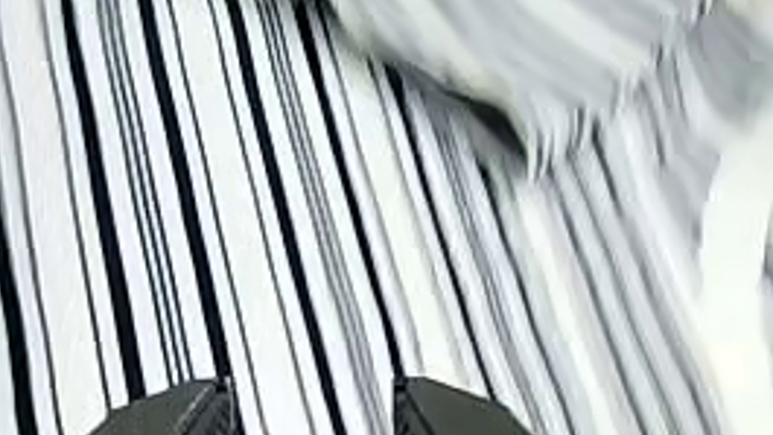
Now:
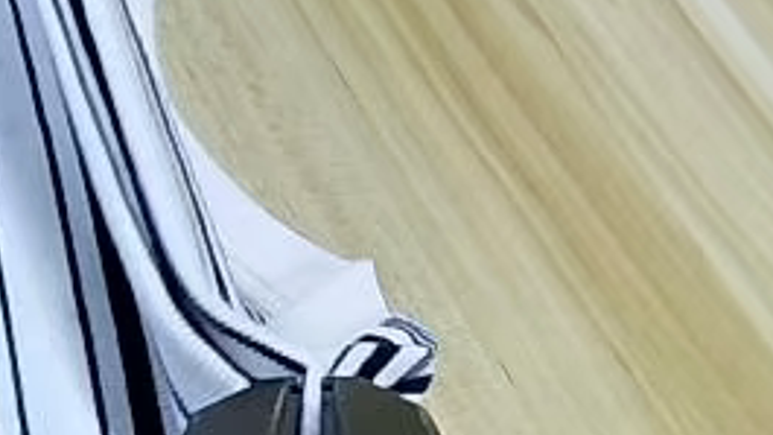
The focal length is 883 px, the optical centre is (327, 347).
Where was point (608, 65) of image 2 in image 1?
out of view
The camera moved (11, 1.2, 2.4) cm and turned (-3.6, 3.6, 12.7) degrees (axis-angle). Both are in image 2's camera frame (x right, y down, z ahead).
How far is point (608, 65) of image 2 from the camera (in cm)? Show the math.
Same point in image 1: out of view, so can't triangulate
Depth ≈ 25.1 cm
